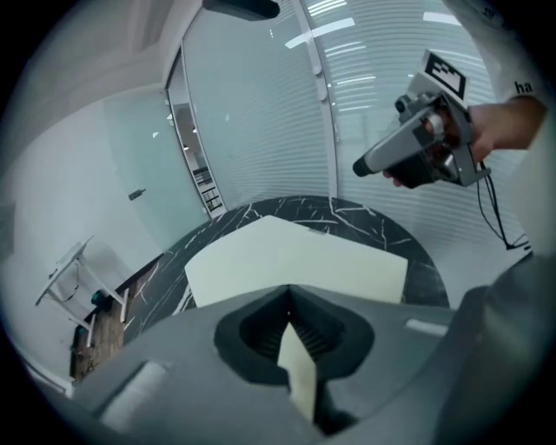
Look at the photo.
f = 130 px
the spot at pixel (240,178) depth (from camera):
0.905m.
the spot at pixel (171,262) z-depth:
0.354m.
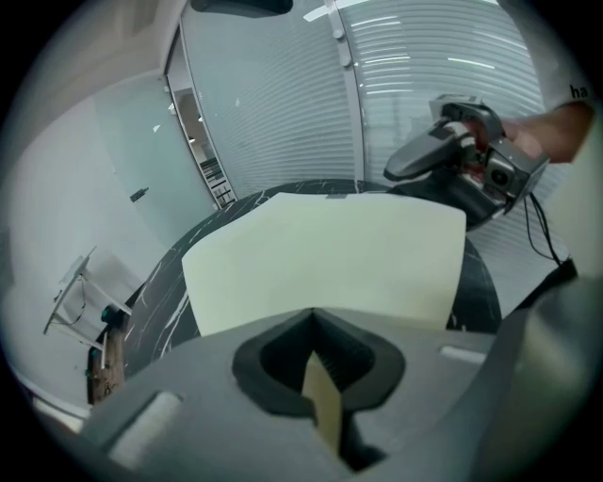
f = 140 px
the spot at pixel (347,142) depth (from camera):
0.430m.
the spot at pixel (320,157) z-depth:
0.529m.
